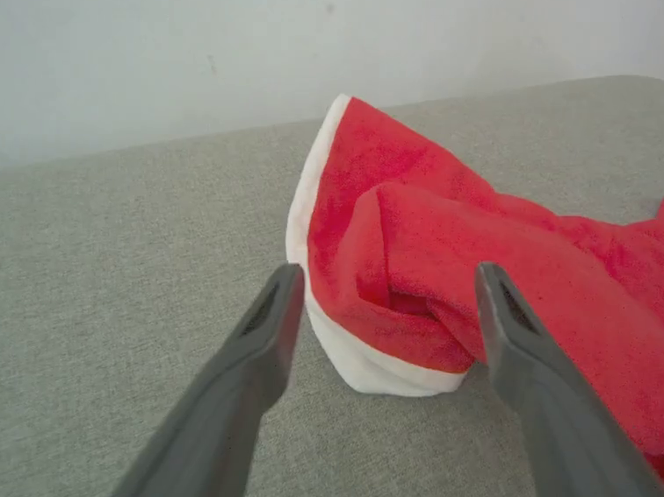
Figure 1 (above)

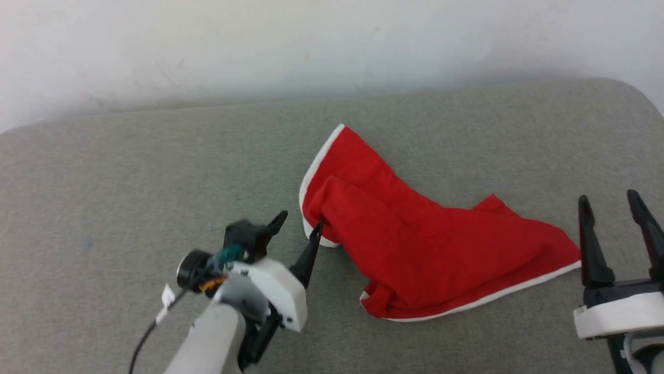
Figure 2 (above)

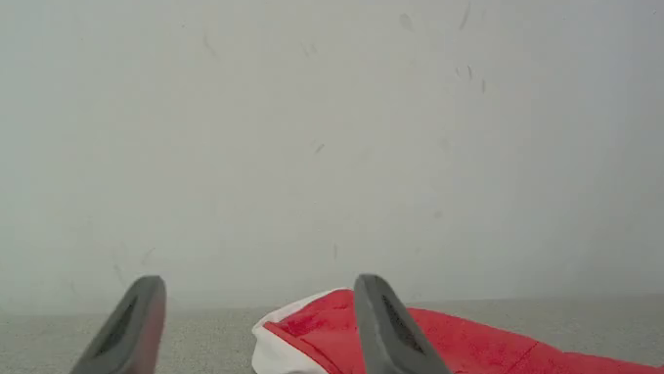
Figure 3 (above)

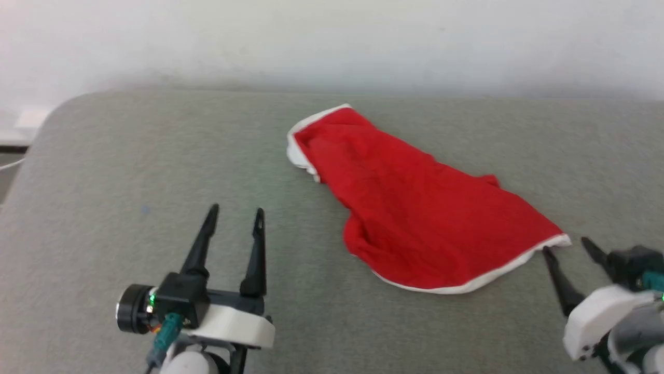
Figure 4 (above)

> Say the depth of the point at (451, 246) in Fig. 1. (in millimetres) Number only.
182
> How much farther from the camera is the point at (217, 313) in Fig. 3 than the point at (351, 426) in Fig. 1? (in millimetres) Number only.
254
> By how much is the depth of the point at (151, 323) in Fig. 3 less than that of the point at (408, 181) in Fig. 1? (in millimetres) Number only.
161
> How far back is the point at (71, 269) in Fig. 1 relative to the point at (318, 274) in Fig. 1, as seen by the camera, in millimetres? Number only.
40
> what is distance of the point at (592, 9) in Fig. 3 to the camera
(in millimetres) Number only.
563
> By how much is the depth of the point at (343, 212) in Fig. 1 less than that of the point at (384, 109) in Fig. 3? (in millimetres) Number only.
318
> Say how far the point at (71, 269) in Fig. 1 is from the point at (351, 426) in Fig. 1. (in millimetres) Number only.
163
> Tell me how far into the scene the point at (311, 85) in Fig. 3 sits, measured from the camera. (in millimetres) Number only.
529
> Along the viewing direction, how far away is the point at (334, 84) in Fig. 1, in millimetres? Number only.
503
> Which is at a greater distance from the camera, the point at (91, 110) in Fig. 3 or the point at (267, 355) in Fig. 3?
point at (91, 110) in Fig. 3
